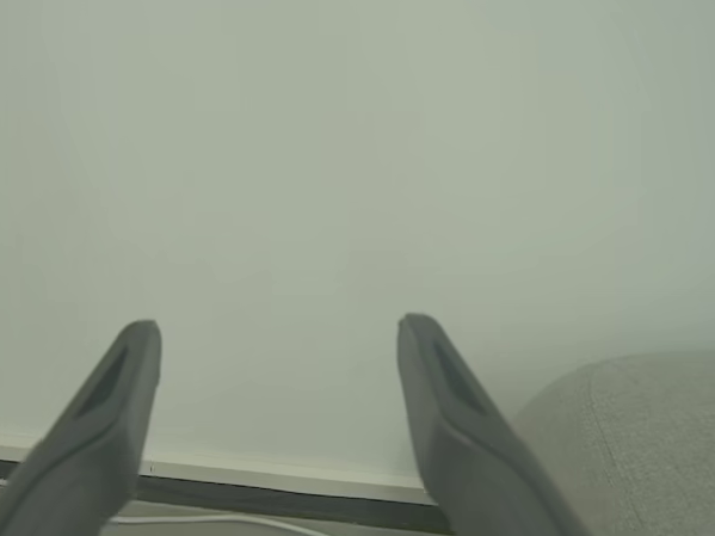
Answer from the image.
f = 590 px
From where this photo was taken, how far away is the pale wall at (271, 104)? Roughly 442 millimetres
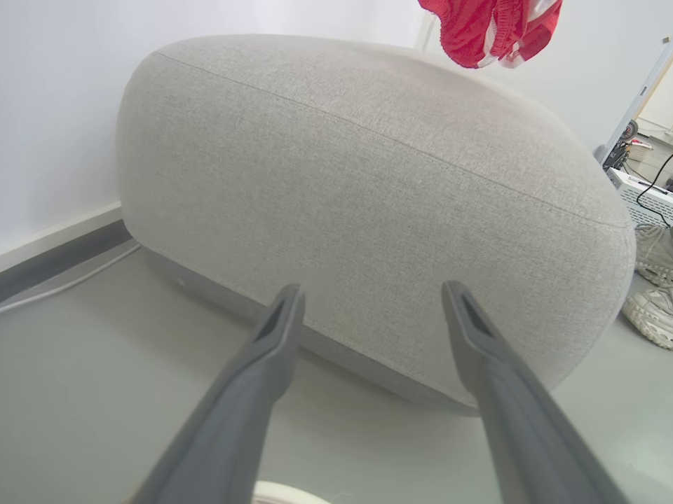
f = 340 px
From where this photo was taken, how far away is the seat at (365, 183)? Roughly 294 millimetres
